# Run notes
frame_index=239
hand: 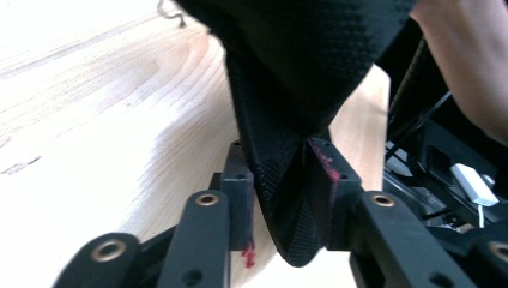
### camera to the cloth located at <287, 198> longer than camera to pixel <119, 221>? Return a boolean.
false

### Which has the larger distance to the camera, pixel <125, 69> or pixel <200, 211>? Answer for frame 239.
pixel <125, 69>

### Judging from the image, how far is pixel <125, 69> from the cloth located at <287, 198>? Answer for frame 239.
20.2 cm

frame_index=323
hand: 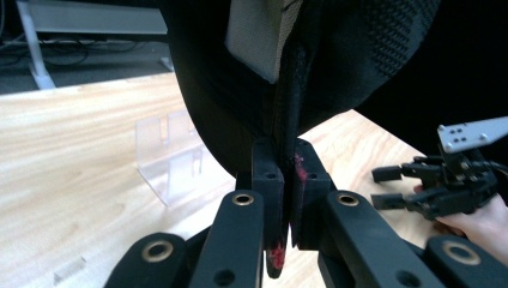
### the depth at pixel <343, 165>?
42.5 cm

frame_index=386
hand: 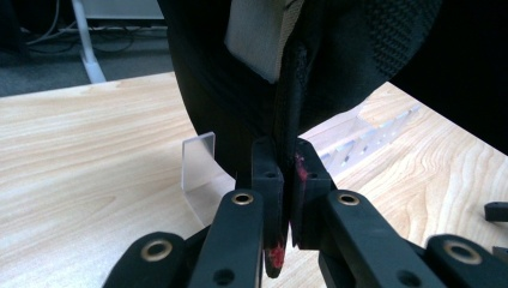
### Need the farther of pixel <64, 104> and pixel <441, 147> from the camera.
pixel <441, 147>

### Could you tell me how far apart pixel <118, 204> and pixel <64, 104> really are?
15.4 cm

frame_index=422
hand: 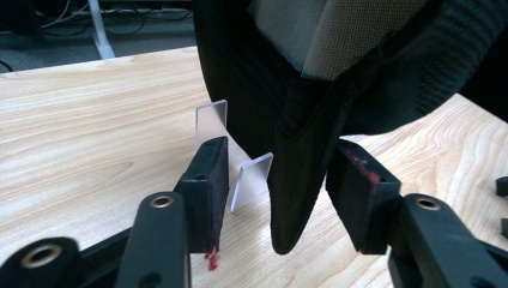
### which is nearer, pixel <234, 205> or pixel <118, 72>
pixel <234, 205>

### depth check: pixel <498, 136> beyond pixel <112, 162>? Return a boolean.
true

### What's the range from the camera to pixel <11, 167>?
21.5 cm

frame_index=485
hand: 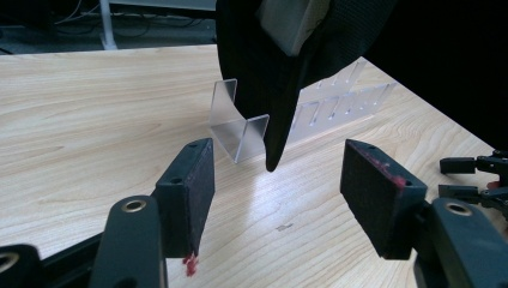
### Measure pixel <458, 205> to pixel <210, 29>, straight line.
221.0 cm

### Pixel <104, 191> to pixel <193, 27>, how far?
201.0 cm

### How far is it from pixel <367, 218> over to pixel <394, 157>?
34.4 cm

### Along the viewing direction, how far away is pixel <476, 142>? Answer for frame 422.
36.9 cm

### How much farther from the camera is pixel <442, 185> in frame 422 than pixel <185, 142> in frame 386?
9.8 cm

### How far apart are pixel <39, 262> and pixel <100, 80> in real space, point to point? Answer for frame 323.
157.1 cm

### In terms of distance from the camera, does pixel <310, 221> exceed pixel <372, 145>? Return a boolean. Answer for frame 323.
false

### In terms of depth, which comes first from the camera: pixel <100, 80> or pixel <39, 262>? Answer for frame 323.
pixel <39, 262>

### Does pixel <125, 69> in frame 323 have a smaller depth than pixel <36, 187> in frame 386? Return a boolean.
false

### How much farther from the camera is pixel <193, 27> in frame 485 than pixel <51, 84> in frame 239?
178.9 cm

